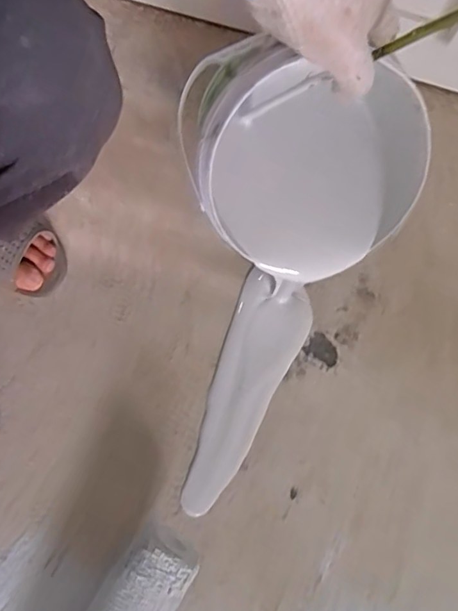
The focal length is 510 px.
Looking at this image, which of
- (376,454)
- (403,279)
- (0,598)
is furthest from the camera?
(403,279)

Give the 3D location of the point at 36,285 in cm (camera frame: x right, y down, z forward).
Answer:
(-22.1, -2.2, 56.5)

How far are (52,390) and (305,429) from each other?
281 millimetres

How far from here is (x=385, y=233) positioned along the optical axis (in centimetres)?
50.4

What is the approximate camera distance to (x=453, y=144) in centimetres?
70.0

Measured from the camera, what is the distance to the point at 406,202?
0.494 metres

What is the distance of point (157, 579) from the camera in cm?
41.6

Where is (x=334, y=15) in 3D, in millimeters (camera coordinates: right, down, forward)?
(71, -200, 359)

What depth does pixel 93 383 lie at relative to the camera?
1.830 feet

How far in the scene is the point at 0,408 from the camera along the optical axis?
1.749ft

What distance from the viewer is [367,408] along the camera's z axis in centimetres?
58.6

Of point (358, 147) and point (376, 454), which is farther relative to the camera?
point (376, 454)

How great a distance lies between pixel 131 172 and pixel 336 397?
37.1cm

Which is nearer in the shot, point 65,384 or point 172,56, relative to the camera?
point 65,384

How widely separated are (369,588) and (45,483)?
343mm

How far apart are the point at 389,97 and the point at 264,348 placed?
0.935ft

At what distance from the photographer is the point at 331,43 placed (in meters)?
0.371

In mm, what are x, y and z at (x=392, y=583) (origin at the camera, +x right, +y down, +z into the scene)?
(160, 278, 530)

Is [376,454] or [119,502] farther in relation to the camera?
[376,454]

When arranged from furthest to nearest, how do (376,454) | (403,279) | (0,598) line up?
1. (403,279)
2. (376,454)
3. (0,598)

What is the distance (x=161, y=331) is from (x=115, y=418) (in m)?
0.111

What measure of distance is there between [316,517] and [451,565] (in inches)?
5.53

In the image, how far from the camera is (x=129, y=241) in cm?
61.6
